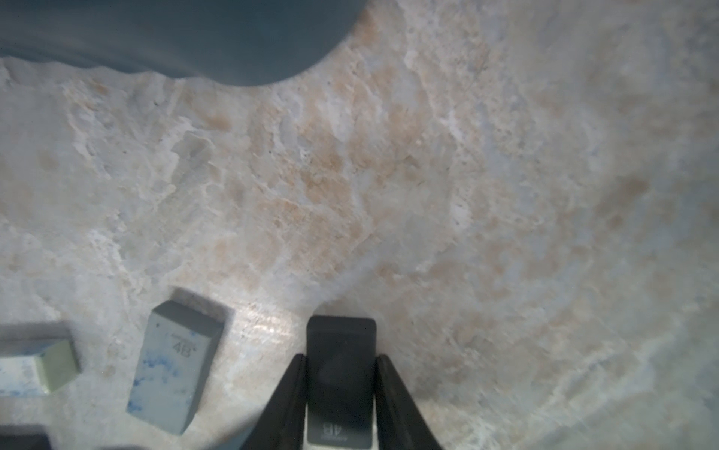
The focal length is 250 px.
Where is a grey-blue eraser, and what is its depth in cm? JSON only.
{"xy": [177, 362], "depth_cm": 9.4}
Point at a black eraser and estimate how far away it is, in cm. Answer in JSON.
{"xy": [341, 336], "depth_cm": 8.8}
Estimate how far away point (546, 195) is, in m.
0.085
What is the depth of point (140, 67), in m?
0.085
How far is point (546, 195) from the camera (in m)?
0.085
